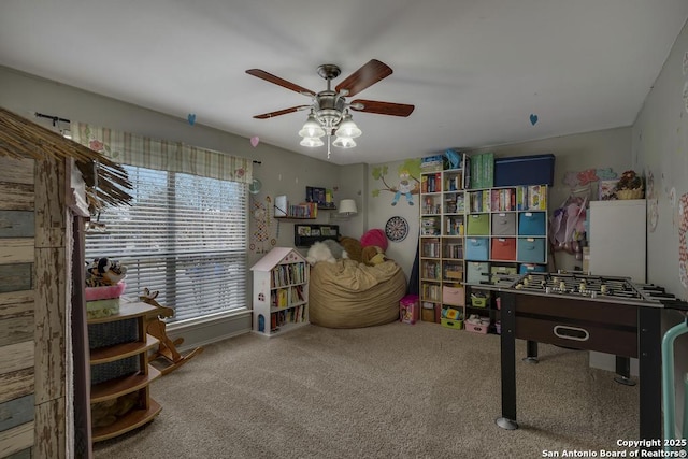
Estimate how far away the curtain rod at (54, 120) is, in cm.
233.4
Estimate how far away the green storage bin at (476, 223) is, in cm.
394.1
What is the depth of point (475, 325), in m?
3.76
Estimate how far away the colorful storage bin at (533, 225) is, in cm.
357.4
